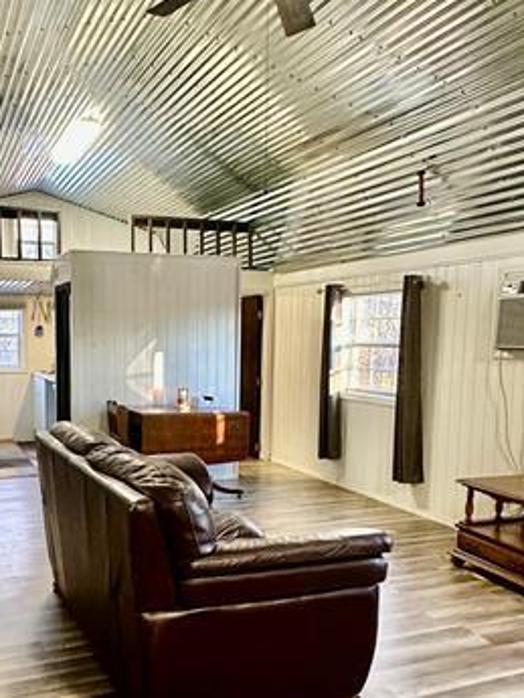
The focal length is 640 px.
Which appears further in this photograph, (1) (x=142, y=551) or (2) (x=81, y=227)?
(2) (x=81, y=227)

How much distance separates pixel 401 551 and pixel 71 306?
3.53 meters

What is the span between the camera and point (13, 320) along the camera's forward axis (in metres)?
8.87

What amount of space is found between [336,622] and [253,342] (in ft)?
18.5

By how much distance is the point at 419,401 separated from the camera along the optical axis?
19.0 ft

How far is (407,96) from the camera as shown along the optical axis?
4356mm

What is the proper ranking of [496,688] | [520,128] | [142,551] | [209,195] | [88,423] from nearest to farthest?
[142,551]
[496,688]
[520,128]
[88,423]
[209,195]

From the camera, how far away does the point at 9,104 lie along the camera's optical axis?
497 centimetres

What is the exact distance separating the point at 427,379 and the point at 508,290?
44.3 inches

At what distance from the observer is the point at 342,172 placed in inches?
219

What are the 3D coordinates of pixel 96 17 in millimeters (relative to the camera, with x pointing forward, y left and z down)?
(3871, 1026, -1971)

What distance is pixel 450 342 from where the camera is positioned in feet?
18.6

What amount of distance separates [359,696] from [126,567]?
3.87 feet

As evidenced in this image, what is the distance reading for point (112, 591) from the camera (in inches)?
96.9

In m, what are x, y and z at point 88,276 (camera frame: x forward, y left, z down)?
(5.92, 1.68, -0.68)

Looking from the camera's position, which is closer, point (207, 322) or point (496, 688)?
point (496, 688)

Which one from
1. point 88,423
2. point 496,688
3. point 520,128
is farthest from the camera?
point 88,423

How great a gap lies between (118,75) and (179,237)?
319cm

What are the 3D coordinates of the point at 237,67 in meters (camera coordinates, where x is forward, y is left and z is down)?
(4.70, 0.22, -1.95)

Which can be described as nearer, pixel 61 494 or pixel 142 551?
pixel 142 551

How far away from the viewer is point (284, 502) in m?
6.04

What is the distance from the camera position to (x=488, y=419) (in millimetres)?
5309

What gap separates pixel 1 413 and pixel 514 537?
694cm
